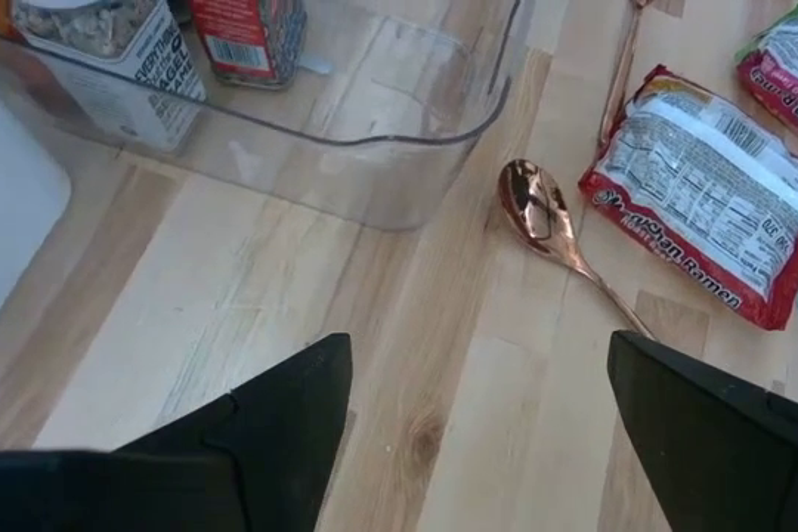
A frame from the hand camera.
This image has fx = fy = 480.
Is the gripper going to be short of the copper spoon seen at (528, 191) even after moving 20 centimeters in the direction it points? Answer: No
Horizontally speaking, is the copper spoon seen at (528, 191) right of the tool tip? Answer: Yes
